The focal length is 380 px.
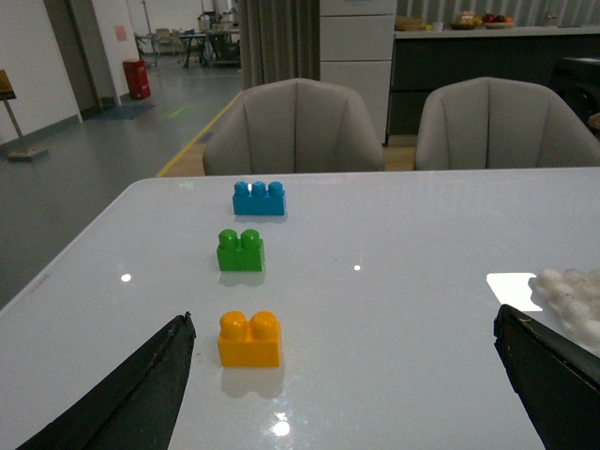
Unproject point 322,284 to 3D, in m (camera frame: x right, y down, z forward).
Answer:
(0.032, 0.075, 0.521)

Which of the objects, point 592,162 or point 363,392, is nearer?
point 363,392

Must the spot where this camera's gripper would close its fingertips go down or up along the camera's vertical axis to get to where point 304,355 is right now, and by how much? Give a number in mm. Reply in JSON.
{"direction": "down", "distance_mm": 116}

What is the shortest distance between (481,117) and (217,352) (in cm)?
93.4

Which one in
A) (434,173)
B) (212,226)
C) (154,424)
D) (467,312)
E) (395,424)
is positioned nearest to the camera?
(154,424)

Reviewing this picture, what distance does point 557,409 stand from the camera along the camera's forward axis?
0.078m

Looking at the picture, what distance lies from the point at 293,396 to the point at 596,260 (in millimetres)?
492

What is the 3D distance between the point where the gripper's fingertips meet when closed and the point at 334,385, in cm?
30.9

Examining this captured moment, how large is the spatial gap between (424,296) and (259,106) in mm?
743

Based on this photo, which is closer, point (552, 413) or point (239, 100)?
point (552, 413)

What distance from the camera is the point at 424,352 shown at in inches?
16.18

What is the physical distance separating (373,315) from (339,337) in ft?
0.187

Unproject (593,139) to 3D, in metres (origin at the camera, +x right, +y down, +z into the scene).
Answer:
(0.749, -0.232, 0.943)

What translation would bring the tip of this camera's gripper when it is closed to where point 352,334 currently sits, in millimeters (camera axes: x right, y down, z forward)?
(52, 100, 336)

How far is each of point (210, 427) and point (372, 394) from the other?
15.7 centimetres

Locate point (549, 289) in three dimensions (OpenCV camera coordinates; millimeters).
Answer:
(299, 70, 443)

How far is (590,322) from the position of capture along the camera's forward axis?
0.395 metres

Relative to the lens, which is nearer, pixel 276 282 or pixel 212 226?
pixel 276 282

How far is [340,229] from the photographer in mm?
658

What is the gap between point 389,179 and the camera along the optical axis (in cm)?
86.4

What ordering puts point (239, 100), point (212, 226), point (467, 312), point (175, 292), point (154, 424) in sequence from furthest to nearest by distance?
point (239, 100)
point (212, 226)
point (175, 292)
point (467, 312)
point (154, 424)

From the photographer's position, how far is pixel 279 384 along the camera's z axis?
37.9cm

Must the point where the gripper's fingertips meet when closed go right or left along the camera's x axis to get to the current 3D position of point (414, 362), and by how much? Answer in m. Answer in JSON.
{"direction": "right", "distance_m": 0.115}

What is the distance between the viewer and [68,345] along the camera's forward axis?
0.441 metres

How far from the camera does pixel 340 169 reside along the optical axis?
103.4cm

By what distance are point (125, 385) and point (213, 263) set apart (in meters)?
0.511

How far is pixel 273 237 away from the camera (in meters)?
0.636
